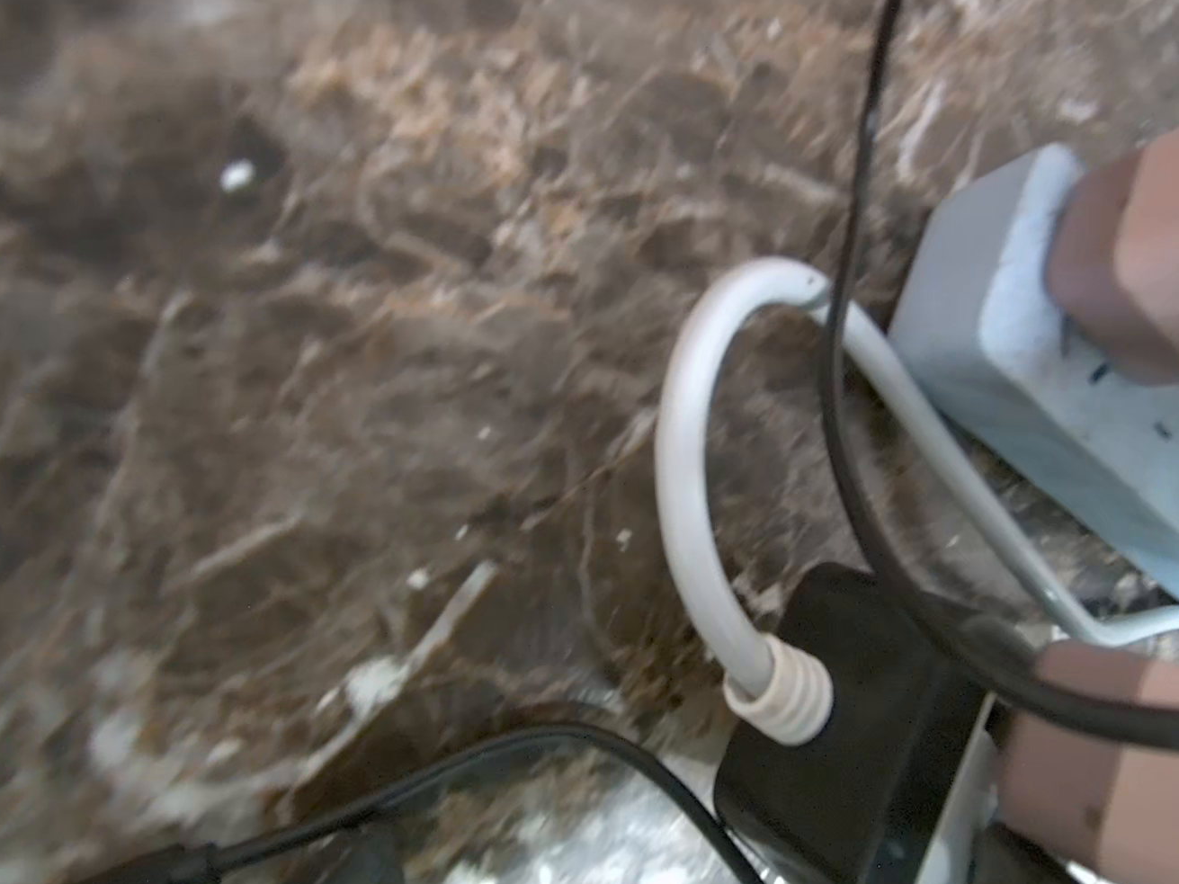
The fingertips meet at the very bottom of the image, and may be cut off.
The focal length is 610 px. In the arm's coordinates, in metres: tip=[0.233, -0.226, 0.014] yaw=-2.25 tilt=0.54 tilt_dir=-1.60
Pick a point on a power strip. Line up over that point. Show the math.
Power strip: pixel (1099, 438)
Spot straight below the gripper: (622, 777)
Gap right in the picture ≈ 0.100 m
Gap up in the picture ≈ 0.059 m
Picture right, in the arm's axes = (cos(yaw), sin(yaw)) = (cos(-2.25), sin(-2.25)) = (-0.628, -0.778)
Picture up, in the arm's axes = (-sin(yaw), cos(yaw)) = (0.778, -0.628)
Move = gap right × picture right + gap up × picture up = 0.100 × (-0.628, -0.778) + 0.059 × (0.778, -0.628) = (-0.017, -0.115) m
New position = tip + move = (0.233, -0.226) + (-0.017, -0.115) = (0.216, -0.341) m
Length of the move = √((-0.017)² + (-0.115)²) = 0.116 m
Already lined up (within 0.02 m)? 0.116 ≥ 0.02, so no
